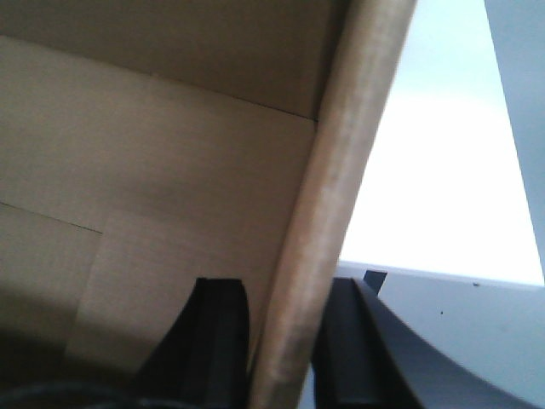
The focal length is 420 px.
Input: Who's farther from the camera here, the grey panel at (x=459, y=323) or pixel (x=518, y=180)?
Output: grey panel at (x=459, y=323)
Input: Who's farther from the camera here, pixel (x=192, y=352) or pixel (x=491, y=276)?
Output: pixel (x=491, y=276)
Input: Who's farther from the camera here, pixel (x=464, y=46) or pixel (x=496, y=201)?
Output: pixel (x=464, y=46)
Input: Who's farther from the camera here, pixel (x=321, y=118) or pixel (x=467, y=54)?
Output: pixel (x=467, y=54)
Input: What's the as-the-crow-flies distance from pixel (x=496, y=201) to the grey panel at (x=459, y=323), in m? Digits only.
Output: 0.800
Input: what's the real distance pixel (x=491, y=276) to pixel (x=192, y=352)
I need it in m. Digits only.
Output: 0.441
Input: how far is it pixel (x=321, y=118) to pixel (x=467, y=54)
I need it in m. Digits only.
Output: 0.510
